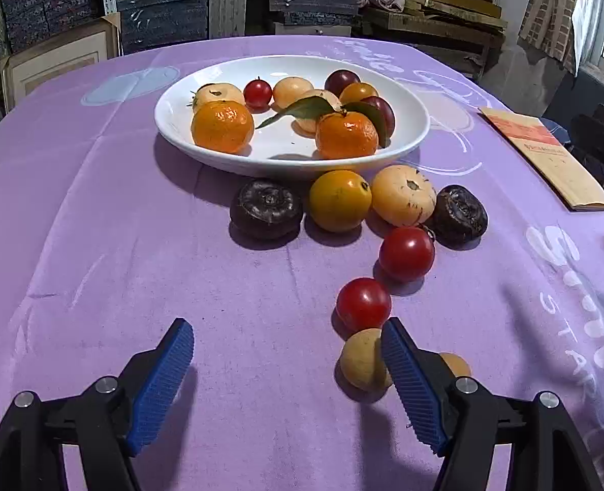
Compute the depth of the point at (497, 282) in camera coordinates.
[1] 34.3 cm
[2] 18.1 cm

2

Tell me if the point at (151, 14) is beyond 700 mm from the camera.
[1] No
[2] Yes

2

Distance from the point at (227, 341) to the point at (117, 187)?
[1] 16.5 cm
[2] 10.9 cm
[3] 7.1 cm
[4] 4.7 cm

1

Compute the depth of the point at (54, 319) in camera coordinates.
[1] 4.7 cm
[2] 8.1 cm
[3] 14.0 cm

3

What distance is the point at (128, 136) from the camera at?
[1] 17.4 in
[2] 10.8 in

2

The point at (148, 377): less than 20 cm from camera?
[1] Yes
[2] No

1

